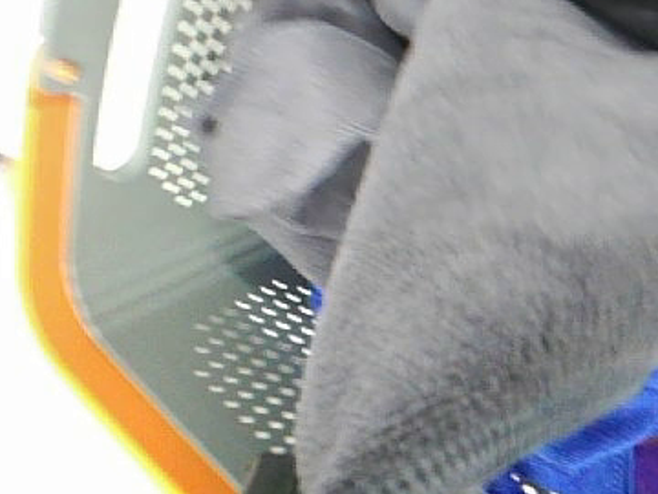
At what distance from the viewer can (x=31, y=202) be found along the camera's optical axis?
0.37 metres

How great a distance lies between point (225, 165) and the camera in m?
0.39

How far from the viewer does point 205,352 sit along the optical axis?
0.44 metres

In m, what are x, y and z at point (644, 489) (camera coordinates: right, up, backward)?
(0.149, -0.115, -0.429)

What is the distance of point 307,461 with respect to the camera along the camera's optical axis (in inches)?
4.24

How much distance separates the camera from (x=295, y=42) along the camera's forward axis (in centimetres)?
35.7

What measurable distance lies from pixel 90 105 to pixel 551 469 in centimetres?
27.5

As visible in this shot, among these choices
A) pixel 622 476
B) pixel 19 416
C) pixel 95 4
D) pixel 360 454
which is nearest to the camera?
pixel 360 454

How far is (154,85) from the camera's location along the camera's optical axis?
377 mm

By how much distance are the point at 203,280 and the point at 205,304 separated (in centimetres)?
1.3

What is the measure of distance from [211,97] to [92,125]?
5.6 cm

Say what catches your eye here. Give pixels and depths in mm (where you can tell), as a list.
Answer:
- towel (545, 233)
- orange band (97, 366)
- blue cloth (636, 441)
- basket (116, 275): 417 mm

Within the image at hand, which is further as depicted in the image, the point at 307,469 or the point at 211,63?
the point at 211,63

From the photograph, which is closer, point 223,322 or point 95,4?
point 95,4

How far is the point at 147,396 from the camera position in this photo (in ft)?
1.33

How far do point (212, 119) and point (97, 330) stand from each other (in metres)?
0.11

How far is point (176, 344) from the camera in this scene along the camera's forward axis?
0.43 m

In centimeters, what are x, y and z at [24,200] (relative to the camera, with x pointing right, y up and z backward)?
(-12.3, 1.9, -36.4)
